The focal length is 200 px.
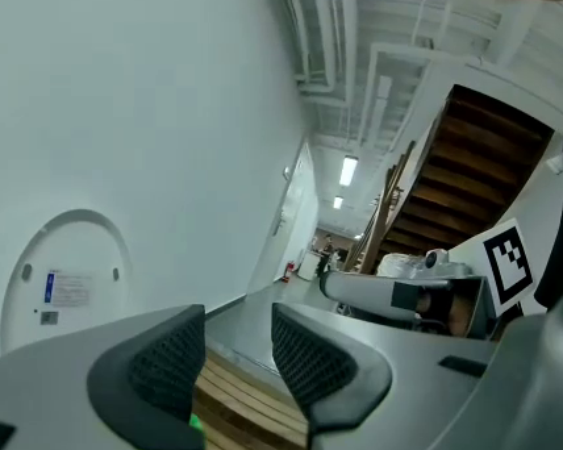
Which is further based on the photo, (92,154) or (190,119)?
(190,119)

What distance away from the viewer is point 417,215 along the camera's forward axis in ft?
7.500

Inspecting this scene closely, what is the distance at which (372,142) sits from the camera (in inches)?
94.39

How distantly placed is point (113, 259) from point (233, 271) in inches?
45.70

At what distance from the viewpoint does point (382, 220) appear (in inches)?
112.22

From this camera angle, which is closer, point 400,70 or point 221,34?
point 221,34

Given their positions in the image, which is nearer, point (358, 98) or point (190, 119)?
point (190, 119)

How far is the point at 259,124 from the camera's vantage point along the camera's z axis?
122.7 centimetres

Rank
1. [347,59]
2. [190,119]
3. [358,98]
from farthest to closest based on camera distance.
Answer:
[358,98], [347,59], [190,119]

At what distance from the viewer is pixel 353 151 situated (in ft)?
9.037

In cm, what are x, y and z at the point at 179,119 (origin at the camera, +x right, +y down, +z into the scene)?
(-37.3, -40.5, 62.5)

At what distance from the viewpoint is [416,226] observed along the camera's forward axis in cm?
247.8

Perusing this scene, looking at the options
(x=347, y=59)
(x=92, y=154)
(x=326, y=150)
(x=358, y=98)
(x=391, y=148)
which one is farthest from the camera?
(x=326, y=150)

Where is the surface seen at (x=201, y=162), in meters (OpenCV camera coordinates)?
(-0.359, -0.289, 0.833)

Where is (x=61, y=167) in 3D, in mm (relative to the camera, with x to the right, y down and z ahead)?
(-532, -136, 292)

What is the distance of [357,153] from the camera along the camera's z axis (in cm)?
276.0

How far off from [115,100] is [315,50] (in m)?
1.585

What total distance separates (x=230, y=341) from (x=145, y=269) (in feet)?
3.082

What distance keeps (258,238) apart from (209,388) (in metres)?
1.291

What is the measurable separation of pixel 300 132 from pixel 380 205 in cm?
162.8

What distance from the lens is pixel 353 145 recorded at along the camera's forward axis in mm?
2591

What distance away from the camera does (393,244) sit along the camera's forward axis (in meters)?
2.800

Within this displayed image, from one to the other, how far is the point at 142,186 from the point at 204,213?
1.374 feet
